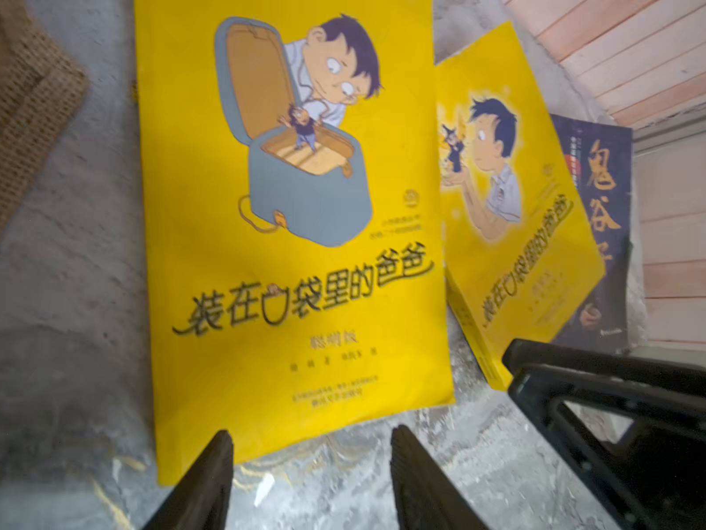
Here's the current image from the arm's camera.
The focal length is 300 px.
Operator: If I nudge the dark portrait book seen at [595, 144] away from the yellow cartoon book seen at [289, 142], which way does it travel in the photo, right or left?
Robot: Right.
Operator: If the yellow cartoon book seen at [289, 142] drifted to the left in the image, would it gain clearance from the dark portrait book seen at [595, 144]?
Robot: Yes.
